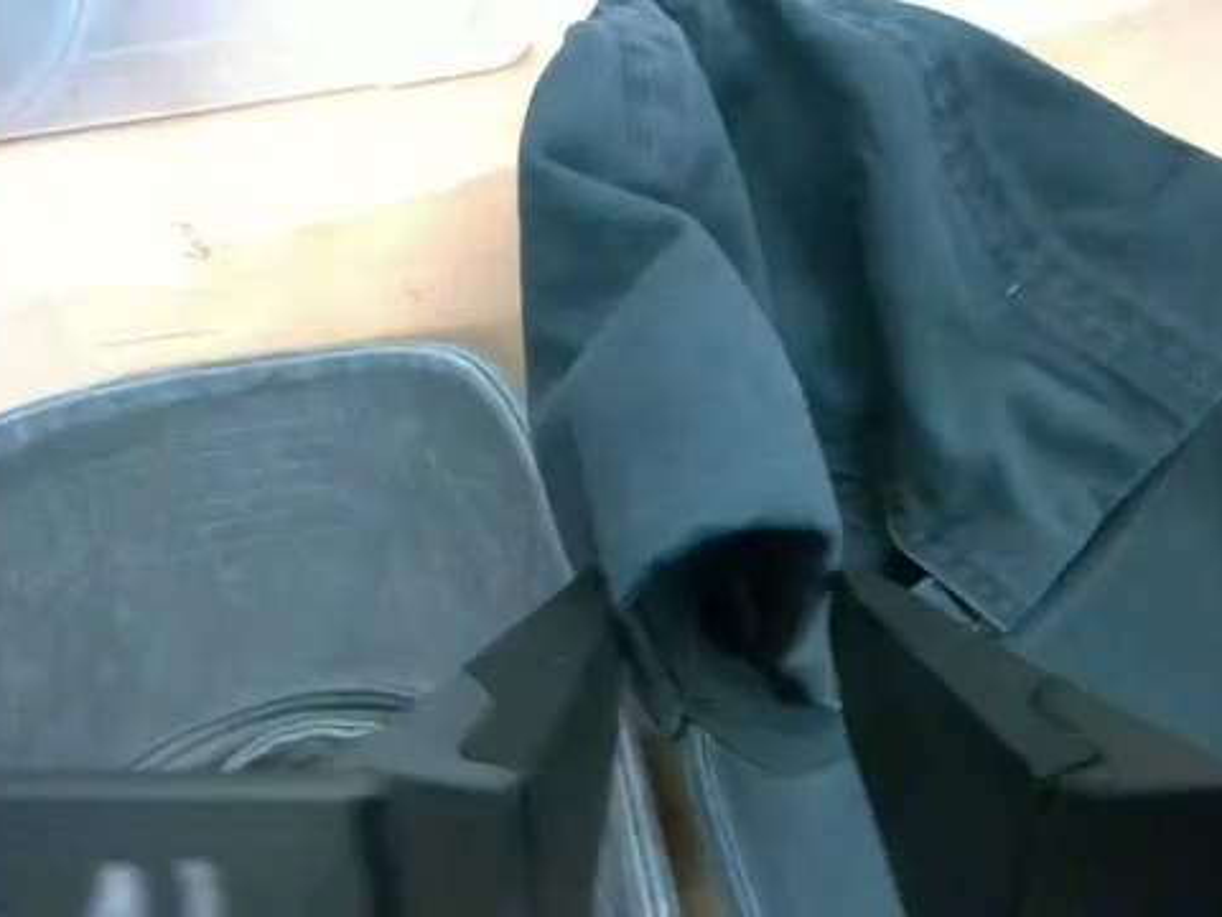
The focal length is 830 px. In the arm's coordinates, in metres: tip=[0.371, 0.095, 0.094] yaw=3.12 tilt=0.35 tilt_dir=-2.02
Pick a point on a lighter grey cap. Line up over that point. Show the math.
Lighter grey cap: pixel (176, 561)
Where the gripper would land: (738, 608)
Error right in the picture ≈ -0.102 m
Error up in the picture ≈ -0.001 m
Picture right, in the arm's axes = (cos(yaw), sin(yaw)) = (cos(3.12), sin(3.12)) = (-1.000, 0.022)
Picture up, in the arm's axes = (-sin(yaw), cos(yaw)) = (-0.022, -1.000)
Move = error right × picture right + error up × picture up = -0.102 × (-1.000, 0.022) + (-0.001) × (-0.022, -1.000) = (0.102, -0.001) m
New position = tip + move = (0.371, 0.095) + (0.102, -0.001) = (0.473, 0.094) m
Distance to move = √(0.102² + (-0.001)²) = 0.102 m
Lined up already (within 0.02 m)? 0.102 ≥ 0.02, so no
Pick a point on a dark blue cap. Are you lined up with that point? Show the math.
Dark blue cap: pixel (966, 332)
Where the gripper would land: (738, 608)
Error right in the picture ≈ 0.062 m
Error up in the picture ≈ 0.045 m
Picture right, in the arm's axes = (cos(yaw), sin(yaw)) = (cos(3.12), sin(3.12)) = (-1.000, 0.022)
Picture up, in the arm's axes = (-sin(yaw), cos(yaw)) = (-0.022, -1.000)
Move = error right × picture right + error up × picture up = 0.062 × (-1.000, 0.022) + 0.045 × (-0.022, -1.000) = (-0.063, -0.044) m
New position = tip + move = (0.371, 0.095) + (-0.063, -0.044) = (0.308, 0.051) m
Distance to move = √((-0.063)² + (-0.044)²) = 0.077 m
Lined up (within 0.02 m)? 0.077 ≥ 0.02, so no
